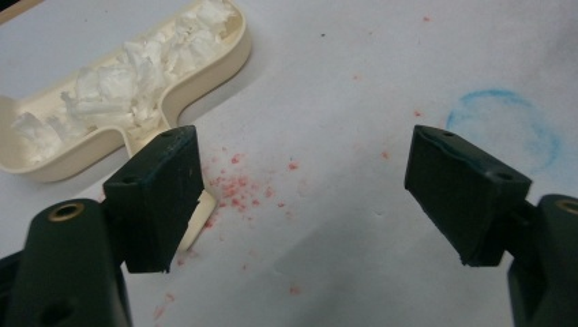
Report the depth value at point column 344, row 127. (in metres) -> 0.155 metres, roughly.
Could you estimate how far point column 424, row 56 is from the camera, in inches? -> 6.5 inches from the camera.
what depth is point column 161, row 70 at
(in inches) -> That's 6.8 inches.
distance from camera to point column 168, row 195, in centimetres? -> Around 8.3 centimetres.
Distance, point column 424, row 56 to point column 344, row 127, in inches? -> roughly 2.5 inches
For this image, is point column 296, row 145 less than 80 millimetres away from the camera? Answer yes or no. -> no
